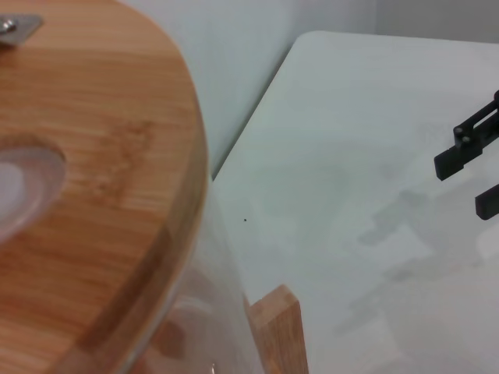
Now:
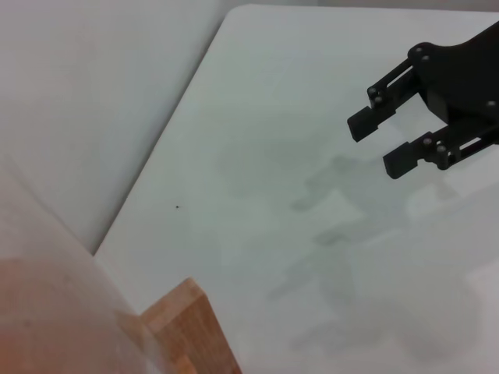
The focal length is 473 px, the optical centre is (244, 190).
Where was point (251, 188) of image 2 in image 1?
[319, 206]
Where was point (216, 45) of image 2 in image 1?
[286, 66]
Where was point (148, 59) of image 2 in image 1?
[227, 76]
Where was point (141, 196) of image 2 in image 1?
[211, 205]
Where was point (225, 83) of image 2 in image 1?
[295, 103]
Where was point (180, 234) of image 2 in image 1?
[248, 245]
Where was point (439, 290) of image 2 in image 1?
out of view
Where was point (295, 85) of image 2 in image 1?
[365, 109]
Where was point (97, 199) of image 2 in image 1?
hidden
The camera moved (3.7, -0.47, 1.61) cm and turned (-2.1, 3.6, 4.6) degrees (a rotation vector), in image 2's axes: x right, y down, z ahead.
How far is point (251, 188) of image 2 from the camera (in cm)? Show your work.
In image 1: (319, 206)
Lens distortion: small
Without the rotation = (319, 206) rotated by (2.1, -3.6, -4.6) degrees = (289, 184)
Shift in x = 289 - 251 = 38 px
Pixels from centre = 289 - 244 = 45 px
Depth = (focal length × move right - pixels from centre × move ahead) / shift = (473 × 3.7 - 45 × 1.61) / 38 = (1750.1 - 72.45) / 38 = 1677.65 / 38 = 44.1 cm
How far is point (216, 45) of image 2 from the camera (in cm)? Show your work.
In image 1: (286, 66)
Lens distortion: small
Without the rotation = (286, 66) rotated by (2.1, -3.6, -4.6) degrees = (246, 46)
Shift in x = 246 - 216 = 30 px
Pixels from centre = 246 - 244 = 2 px
Depth = (focal length × move right - pixels from centre × move ahead) / shift = (473 × 3.7 - 2 × 1.61) / 30 = (1750.1 - 3.22) / 30 = 1746.88 / 30 = 58.2 cm
